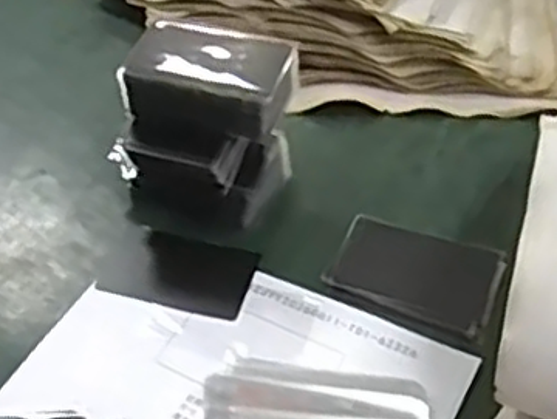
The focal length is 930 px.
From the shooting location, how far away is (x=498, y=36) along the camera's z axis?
66.3 centimetres

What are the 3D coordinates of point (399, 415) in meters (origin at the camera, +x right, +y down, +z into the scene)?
(0.060, 0.102, 0.462)

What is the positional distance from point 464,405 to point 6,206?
0.291 m

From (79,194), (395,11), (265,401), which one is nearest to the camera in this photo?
(265,401)

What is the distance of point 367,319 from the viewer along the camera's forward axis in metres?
0.513

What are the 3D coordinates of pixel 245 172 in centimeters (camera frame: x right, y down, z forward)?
(-2.0, -2.2, 55.8)

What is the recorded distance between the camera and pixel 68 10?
724 mm

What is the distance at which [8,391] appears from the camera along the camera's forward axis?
469 mm

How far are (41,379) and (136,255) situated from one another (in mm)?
98

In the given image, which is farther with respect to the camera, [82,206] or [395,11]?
[395,11]

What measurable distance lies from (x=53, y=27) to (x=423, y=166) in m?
0.305

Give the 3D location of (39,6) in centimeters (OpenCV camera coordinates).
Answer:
(-18.8, -15.9, 72.7)

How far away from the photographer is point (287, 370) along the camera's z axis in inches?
18.97

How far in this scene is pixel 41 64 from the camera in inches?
26.60

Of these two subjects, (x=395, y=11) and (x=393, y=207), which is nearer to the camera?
(x=393, y=207)

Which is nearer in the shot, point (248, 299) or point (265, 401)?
point (265, 401)

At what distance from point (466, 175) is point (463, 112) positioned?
0.201 ft

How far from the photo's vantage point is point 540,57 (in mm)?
658

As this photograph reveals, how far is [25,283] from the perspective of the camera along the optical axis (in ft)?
1.699

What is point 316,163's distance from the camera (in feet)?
1.932

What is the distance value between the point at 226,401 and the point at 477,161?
0.780ft

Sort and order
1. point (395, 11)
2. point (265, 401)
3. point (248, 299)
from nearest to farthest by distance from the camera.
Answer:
point (265, 401), point (248, 299), point (395, 11)
